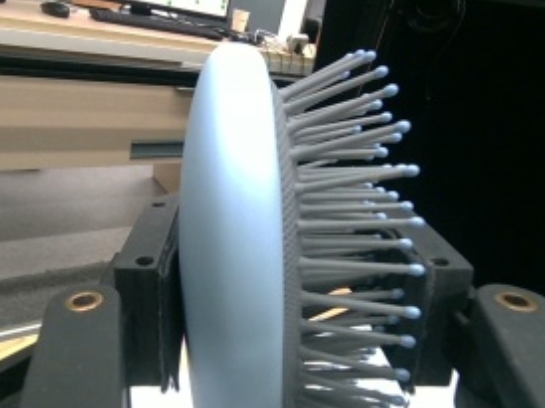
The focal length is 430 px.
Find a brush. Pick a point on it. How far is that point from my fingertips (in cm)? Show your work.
Where the fingertips would meet: pixel (266, 231), depth: about 11.4 cm
Brush: pixel (289, 239), depth: about 7.2 cm
Forward = object depth - fingertip depth = 7.2 - 11.4 = -4.2 cm
Right of the fingertips: about 0.0 cm
Down from the fingertips: about -0.1 cm
Total distance = sqrt(forward^2 + right^2 + down^2) = sqrt((-4.2)^2 + 0.0^2 + (-0.1)^2) = 4.2 cm
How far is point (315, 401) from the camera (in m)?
0.080
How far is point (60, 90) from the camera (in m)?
1.193
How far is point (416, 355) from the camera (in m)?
0.079
